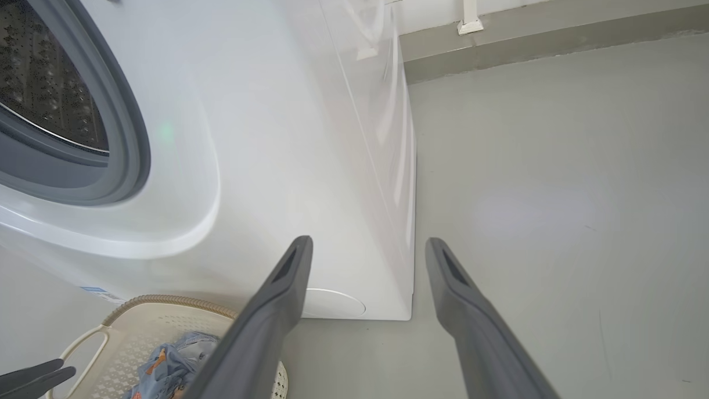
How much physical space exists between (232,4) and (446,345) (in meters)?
0.414

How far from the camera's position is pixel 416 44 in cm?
90.0

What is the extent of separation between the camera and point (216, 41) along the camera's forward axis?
14.1 cm

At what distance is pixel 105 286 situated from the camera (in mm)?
466

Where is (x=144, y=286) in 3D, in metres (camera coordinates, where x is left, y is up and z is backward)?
(0.316, -0.131, -0.431)

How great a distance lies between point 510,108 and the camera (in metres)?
0.675

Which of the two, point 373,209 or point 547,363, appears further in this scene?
point 547,363

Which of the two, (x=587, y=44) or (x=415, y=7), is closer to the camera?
(x=587, y=44)

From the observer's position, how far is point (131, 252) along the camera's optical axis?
35.9 centimetres

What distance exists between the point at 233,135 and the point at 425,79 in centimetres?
82.7

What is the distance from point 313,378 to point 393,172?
0.307 m

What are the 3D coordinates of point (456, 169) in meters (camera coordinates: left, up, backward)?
(-0.211, 0.062, -0.591)

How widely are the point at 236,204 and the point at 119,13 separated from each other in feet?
0.466

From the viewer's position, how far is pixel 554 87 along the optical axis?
26.60 inches

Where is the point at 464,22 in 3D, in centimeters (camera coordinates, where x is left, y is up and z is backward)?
(-33.6, 53.7, -85.1)

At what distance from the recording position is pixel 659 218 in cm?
39.0

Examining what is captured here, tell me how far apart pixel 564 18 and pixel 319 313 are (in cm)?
98.5

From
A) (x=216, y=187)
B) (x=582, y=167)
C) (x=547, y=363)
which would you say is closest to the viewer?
(x=216, y=187)

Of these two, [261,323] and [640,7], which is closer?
[261,323]

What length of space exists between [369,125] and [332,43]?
84 millimetres

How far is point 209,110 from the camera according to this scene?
6.80 inches

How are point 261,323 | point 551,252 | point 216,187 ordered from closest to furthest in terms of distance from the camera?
point 261,323
point 216,187
point 551,252

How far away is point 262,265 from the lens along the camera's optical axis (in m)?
0.318
